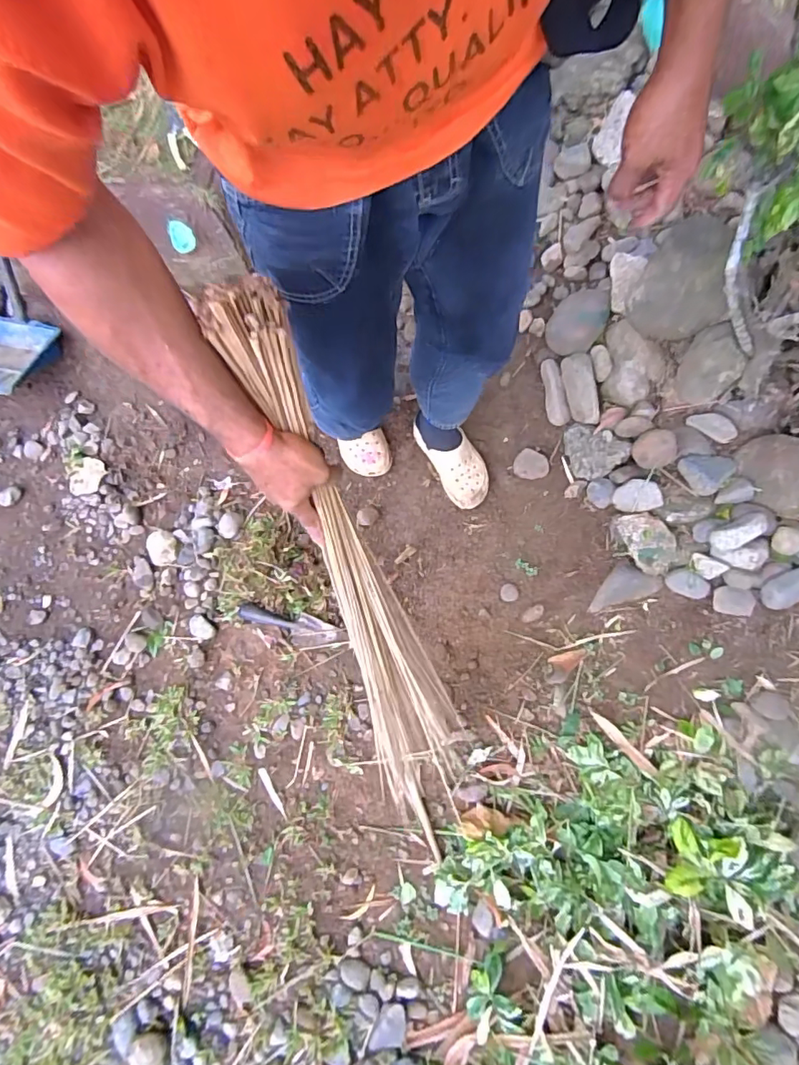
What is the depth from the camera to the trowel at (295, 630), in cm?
109.9
